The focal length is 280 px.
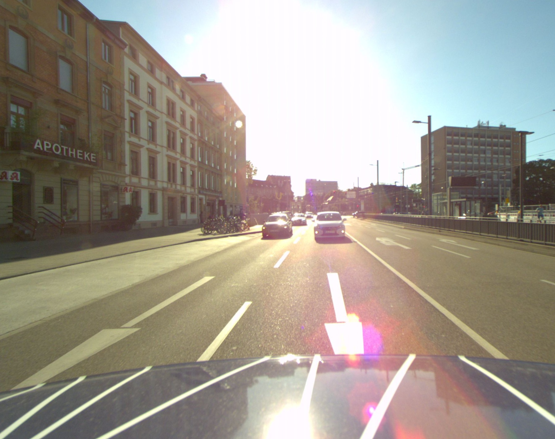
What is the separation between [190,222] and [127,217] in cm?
1275

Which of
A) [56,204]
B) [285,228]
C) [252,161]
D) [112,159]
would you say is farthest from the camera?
[252,161]

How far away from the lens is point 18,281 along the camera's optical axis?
25.5ft

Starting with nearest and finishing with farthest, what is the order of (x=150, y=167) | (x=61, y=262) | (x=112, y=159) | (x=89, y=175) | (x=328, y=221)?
(x=61, y=262) → (x=328, y=221) → (x=89, y=175) → (x=112, y=159) → (x=150, y=167)

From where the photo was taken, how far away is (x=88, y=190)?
70.3 feet

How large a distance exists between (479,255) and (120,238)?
19.5 m

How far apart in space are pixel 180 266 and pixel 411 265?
7.25 m

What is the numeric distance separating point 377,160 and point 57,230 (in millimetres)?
35982

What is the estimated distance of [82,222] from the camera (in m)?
21.1

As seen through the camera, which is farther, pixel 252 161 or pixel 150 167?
pixel 252 161

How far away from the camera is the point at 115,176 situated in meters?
23.9

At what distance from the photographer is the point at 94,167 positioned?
2054cm

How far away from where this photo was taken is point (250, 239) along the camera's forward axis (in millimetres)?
17742

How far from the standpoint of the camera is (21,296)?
260 inches

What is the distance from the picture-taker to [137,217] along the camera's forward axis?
24627mm

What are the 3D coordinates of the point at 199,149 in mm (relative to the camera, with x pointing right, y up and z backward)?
(-10226, 9684, -40503)

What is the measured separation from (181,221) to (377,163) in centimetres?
2752

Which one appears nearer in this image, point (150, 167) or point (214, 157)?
point (150, 167)

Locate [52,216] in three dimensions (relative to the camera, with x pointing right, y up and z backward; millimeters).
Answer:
(-12518, 193, -18102)

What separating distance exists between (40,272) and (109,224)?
51.9 feet

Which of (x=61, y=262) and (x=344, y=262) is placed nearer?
(x=344, y=262)

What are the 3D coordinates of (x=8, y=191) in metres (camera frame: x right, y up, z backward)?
(-13.48, 1.44, -16.58)

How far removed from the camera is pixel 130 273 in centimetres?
856
